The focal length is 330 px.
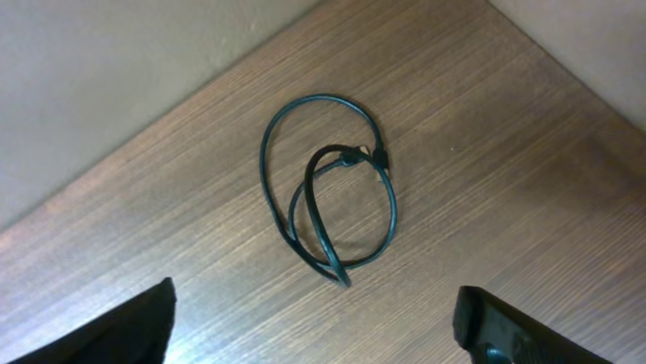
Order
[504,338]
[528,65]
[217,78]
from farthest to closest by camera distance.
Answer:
[217,78], [528,65], [504,338]

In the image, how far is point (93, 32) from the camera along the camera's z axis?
0.835 feet

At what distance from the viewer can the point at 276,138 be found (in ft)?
1.120

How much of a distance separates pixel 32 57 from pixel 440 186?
0.349m

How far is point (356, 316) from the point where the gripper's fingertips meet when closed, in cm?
21.4

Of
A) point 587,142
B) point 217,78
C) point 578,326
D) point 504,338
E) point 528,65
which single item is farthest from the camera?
point 217,78

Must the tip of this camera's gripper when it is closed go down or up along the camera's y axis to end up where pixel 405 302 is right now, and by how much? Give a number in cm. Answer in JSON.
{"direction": "down", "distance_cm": 7.2}

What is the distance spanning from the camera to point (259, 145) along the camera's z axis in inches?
13.45

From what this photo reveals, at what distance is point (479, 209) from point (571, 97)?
143 millimetres

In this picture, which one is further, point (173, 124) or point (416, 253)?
point (173, 124)

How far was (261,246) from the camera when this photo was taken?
1.035 ft

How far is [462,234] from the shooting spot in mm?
294

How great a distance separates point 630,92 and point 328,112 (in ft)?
0.853

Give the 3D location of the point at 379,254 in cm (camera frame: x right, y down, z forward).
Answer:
(5.4, 6.7, 29.8)

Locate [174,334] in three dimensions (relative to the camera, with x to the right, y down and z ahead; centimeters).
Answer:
(-13.7, 14.4, 30.6)

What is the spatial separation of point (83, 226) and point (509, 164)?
0.435 metres

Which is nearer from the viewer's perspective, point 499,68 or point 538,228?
point 538,228

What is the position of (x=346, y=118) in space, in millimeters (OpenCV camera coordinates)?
(28, -64, 336)

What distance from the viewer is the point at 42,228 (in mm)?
351

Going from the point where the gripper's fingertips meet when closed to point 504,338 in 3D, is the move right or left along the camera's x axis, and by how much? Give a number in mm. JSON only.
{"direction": "right", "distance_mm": 42}

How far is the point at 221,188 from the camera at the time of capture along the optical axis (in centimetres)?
33.5

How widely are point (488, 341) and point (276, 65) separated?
1.116 feet

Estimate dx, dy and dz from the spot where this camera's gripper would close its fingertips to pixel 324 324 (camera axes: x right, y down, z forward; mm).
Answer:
(4, 92, 196)

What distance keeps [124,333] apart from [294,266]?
9.52 inches

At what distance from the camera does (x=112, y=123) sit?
337mm

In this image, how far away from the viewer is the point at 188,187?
0.340 meters
